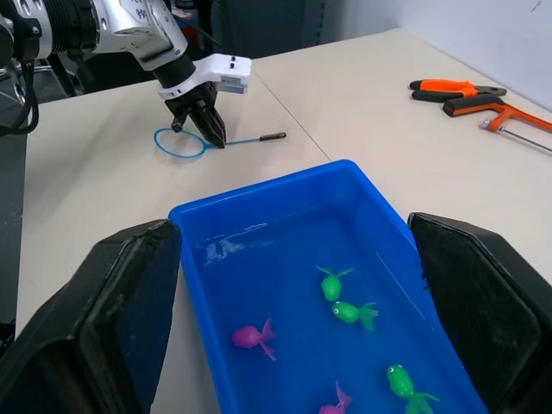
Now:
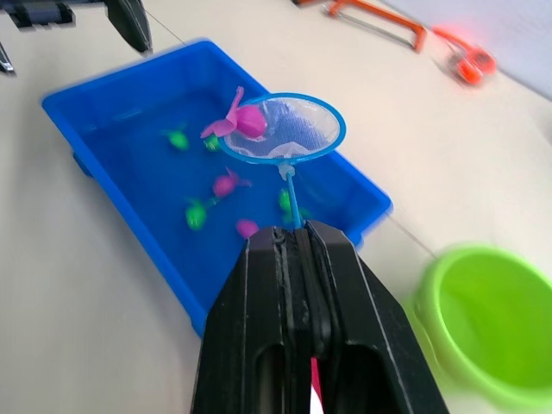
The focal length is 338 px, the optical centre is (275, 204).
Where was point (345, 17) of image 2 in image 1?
[507, 133]
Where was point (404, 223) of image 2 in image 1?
out of view
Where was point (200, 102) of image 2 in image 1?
[330, 222]
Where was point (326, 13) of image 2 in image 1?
[485, 127]
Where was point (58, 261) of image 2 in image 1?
hidden
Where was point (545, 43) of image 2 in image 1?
out of view
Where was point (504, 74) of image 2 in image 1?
out of view
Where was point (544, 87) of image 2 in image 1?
out of view
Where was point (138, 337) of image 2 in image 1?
out of view
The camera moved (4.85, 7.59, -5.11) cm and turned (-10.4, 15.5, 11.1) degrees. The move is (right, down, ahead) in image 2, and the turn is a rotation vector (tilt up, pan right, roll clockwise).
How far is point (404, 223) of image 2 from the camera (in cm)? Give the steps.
Same point in image 1: out of view, so can't triangulate
Depth by eye ≈ 35.2 cm
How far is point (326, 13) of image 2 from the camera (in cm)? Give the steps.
Same point in image 1: (485, 127)
Lens distortion: small
With the camera's turn undone = (485, 127) rotated by (10.4, -15.5, -11.1) degrees = (361, 43)
Disparity in x = 361 − 326 = 35 px
Pixels from centre = 361 − 275 = 86 px
Depth = (focal length × move right − pixels from centre × move ahead) / disparity = (338 × 4.85 − 86 × (-5.11)) / 35 = (1639.3 − (-439.46)) / 35 = 2078.76 / 35 = 59.4 cm
